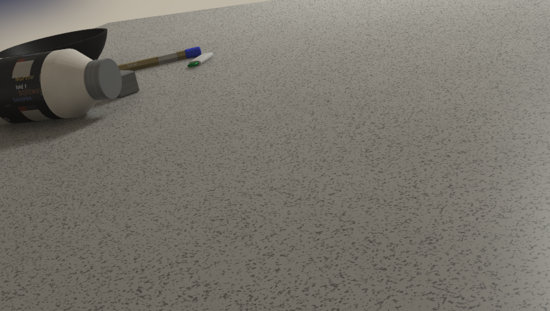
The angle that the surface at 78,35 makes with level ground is 69°.
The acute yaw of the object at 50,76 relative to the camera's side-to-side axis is 20°.
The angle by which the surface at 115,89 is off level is 90°.
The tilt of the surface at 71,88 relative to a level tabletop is 89°.
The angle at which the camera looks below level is 18°.
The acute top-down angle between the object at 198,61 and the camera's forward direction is 23°.
